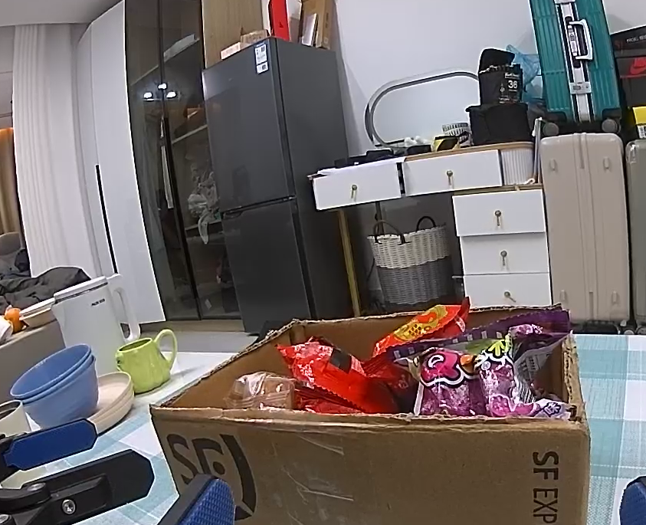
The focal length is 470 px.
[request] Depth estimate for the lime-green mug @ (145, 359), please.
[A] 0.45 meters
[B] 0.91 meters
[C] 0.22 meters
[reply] [B] 0.91 meters
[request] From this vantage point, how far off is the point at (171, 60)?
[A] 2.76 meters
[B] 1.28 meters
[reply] [A] 2.76 meters
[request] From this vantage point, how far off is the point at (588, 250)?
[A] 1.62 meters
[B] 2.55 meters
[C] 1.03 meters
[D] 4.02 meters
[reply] [A] 1.62 meters
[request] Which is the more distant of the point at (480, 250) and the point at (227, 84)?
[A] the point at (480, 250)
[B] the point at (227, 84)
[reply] [B] the point at (227, 84)
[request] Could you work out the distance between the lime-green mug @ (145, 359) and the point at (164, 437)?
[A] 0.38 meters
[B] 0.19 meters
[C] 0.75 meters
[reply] [C] 0.75 meters
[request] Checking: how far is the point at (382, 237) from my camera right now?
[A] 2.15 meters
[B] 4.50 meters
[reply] [A] 2.15 meters
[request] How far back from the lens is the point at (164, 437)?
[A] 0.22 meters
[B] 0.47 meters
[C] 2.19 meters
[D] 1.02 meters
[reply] [A] 0.22 meters
